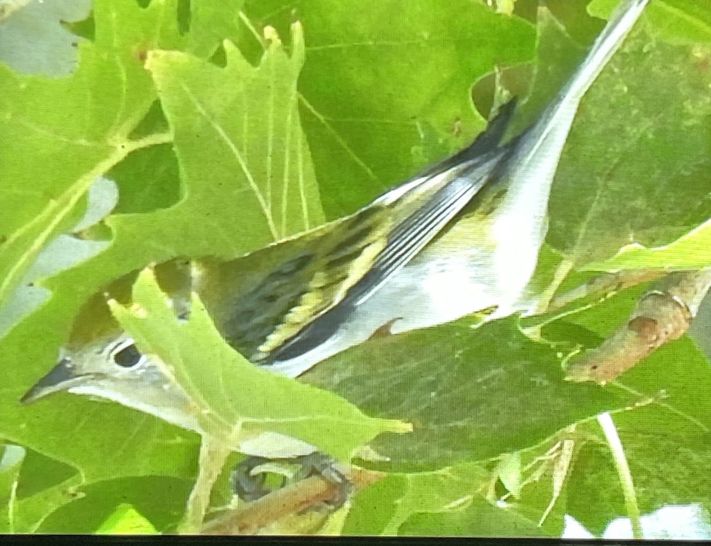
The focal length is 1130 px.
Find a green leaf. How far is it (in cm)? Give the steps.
Position in the image: (461, 392)
Endpoints: (304, 380), (628, 400)
Size in pixels = √((628 − 304)² + (400 − 380)²) = 325 px
True size ≈ 5.4 cm
Distance = focal length × true size / size in pixels = 1130 × 5.4 / 325 = 18.8 cm
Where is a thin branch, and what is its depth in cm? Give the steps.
Position in the image: (284, 504)
Endpoints: (202, 532), (381, 473)
Size in pixels = √((381 − 202)² + (532 − 473)²) = 188 px
True size ≈ 3.1 cm
Distance = focal length × true size / size in pixels = 1130 × 3.1 / 188 = 18.6 cm
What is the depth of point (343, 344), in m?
0.188
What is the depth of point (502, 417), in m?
0.187
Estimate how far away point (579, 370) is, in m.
0.189
